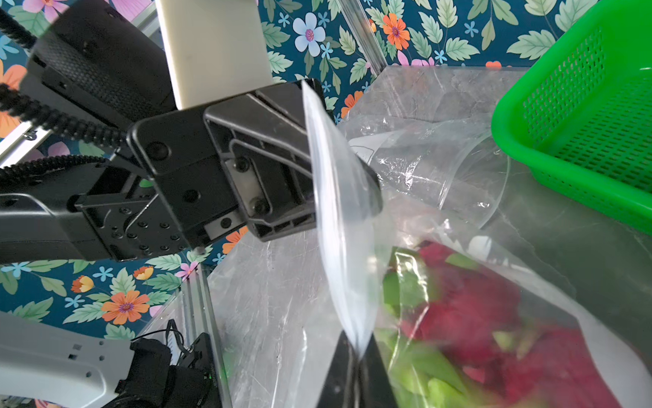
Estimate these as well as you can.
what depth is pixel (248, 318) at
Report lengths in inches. About 19.7 in from the camera.
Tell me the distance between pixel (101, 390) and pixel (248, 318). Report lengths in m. It's about 0.204 m.
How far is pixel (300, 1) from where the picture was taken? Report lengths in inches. 23.3 in.
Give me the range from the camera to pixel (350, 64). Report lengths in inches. The camera is 27.8 in from pixel (350, 64).
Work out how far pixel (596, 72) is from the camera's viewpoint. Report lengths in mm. Looks like 294 mm.
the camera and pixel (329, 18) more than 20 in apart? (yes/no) yes
